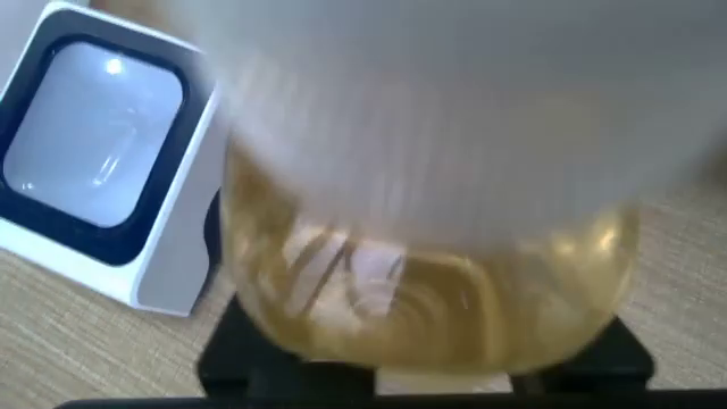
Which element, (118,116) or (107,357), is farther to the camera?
(107,357)

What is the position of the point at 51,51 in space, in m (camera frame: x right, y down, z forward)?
(-0.127, -0.062, 0.151)

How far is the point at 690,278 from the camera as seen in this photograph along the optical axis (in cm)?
17.2

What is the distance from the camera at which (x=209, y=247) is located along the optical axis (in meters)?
0.159

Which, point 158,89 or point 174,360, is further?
point 174,360

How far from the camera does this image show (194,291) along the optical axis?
0.535 feet

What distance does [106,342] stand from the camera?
0.178 meters

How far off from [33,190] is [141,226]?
0.049 metres

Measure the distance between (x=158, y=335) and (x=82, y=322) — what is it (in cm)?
4.1

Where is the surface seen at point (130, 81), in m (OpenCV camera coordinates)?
(-0.093, -0.049, 0.148)

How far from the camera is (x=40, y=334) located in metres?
0.182

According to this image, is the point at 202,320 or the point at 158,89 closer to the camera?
the point at 158,89

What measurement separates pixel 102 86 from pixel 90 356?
0.128m

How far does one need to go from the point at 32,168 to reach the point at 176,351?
0.325 feet

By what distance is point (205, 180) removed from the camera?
0.141 metres

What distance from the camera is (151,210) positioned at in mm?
131

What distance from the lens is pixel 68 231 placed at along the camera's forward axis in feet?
0.432

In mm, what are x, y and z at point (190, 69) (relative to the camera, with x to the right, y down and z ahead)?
(-66, -51, 142)

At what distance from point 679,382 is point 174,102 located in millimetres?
243

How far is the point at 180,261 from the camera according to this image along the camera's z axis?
145mm

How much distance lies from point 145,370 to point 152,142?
11.0 cm
